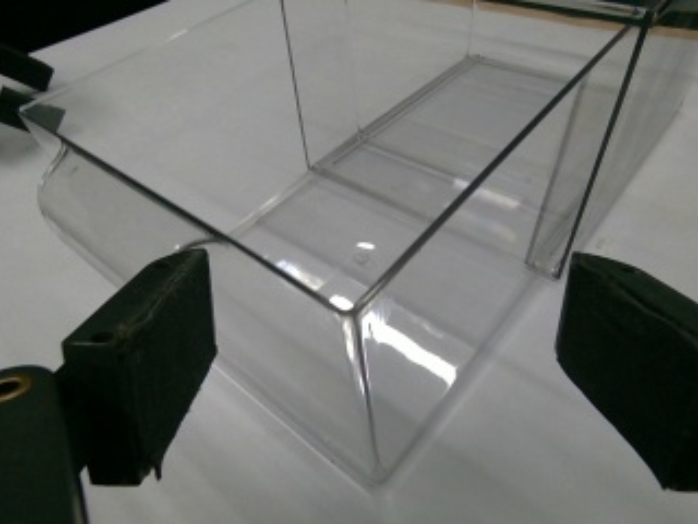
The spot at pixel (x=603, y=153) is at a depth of 16.4 centimetres.
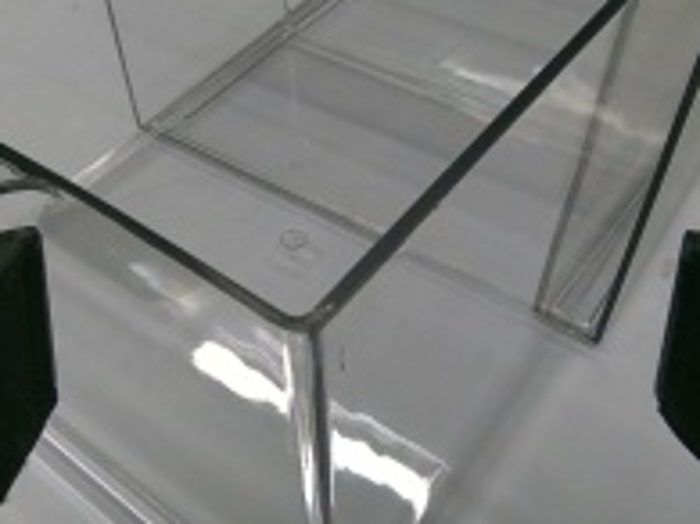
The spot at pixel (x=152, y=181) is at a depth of 23.9 centimetres.
